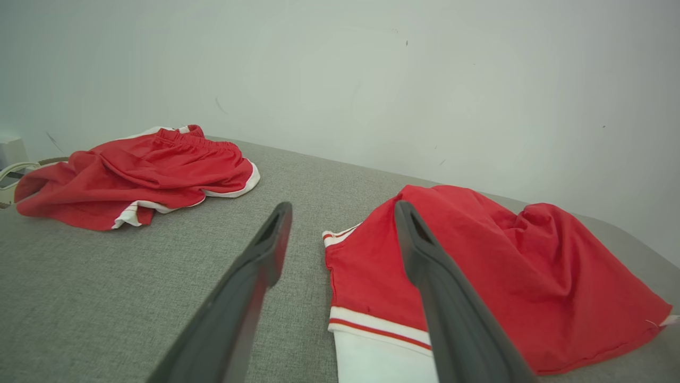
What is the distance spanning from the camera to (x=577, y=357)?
20.2cm

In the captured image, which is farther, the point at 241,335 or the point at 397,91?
the point at 397,91

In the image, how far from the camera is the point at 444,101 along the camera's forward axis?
0.595 meters

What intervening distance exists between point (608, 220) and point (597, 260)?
2.192ft

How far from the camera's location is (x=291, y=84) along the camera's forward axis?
1.903 feet

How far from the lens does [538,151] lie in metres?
0.642

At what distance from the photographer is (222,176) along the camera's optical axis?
0.280 metres

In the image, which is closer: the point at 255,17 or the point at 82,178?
the point at 82,178

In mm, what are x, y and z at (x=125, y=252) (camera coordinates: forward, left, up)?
(208, 175, -58)

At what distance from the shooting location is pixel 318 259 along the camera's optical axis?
0.239 m

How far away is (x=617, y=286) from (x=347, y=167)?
14.41 inches

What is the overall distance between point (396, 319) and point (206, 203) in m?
0.216

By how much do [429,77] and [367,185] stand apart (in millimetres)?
341

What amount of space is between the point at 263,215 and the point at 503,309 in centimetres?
24.7

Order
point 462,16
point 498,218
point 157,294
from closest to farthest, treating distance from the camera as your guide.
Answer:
point 157,294, point 498,218, point 462,16

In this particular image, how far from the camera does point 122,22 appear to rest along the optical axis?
528 millimetres

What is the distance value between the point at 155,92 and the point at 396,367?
2.298ft

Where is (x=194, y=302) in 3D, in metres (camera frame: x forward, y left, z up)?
(0.186, 0.104, -0.088)

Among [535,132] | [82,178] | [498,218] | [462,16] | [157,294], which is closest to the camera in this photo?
[157,294]

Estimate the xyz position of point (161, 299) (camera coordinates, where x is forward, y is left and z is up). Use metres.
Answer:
(0.183, 0.127, -0.085)

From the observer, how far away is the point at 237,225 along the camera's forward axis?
25.5cm

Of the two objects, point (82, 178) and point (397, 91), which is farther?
point (397, 91)

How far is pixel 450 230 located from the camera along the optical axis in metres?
0.246
